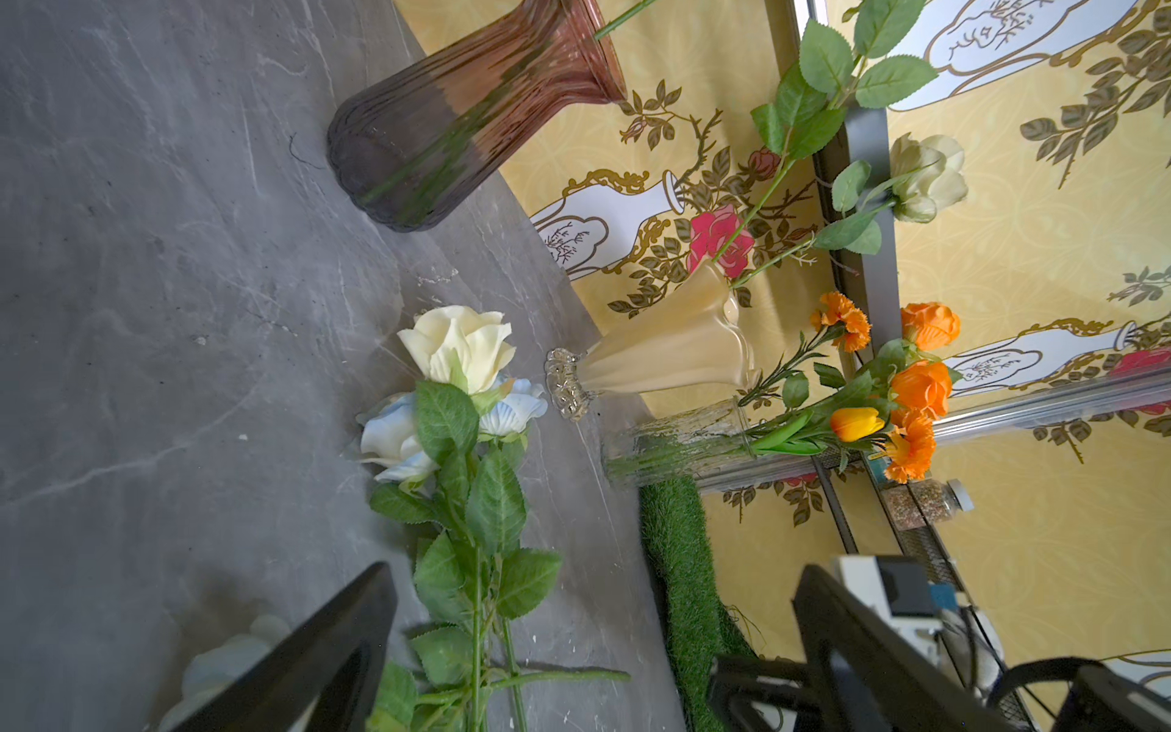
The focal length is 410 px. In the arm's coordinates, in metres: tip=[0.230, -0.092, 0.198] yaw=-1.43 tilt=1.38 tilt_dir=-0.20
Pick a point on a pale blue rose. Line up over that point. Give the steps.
Pale blue rose: at (522, 405)
Where the gripper would land: (183, 648)
Error right in the image ≈ 0.123 m
Error up in the image ≈ 0.165 m
Image right, in the arm's axes = (cos(yaw), sin(yaw)) = (cos(-1.43), sin(-1.43)) = (0.140, -0.990)
Image up, in the arm's axes = (-sin(yaw), cos(yaw)) = (0.990, 0.140)
Move = error right × image right + error up × image up = 0.123 × (0.140, -0.990) + 0.165 × (0.990, 0.140) = (0.181, -0.099) m
Goal = tip + move = (0.230, -0.092) + (0.181, -0.099) = (0.411, -0.191) m
Distance to move = √(0.181² + (-0.099)²) = 0.206 m
Lined up before the move (within 0.02 m)? 0.206 ≥ 0.02, so no
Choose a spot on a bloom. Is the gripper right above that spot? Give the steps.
Bloom: at (453, 337)
Where the gripper would land: (183, 648)
Error right in the image ≈ 0.036 m
Error up in the image ≈ 0.162 m
Image right, in the arm's axes = (cos(yaw), sin(yaw)) = (cos(-1.43), sin(-1.43)) = (0.140, -0.990)
Image up, in the arm's axes = (-sin(yaw), cos(yaw)) = (0.990, 0.140)
Move = error right × image right + error up × image up = 0.036 × (0.140, -0.990) + 0.162 × (0.990, 0.140) = (0.165, -0.013) m
Goal = tip + move = (0.230, -0.092) + (0.165, -0.013) = (0.395, -0.105) m
Distance to move = √(0.165² + (-0.013)²) = 0.166 m
Lined up (within 0.02 m)? 0.166 ≥ 0.02, so no
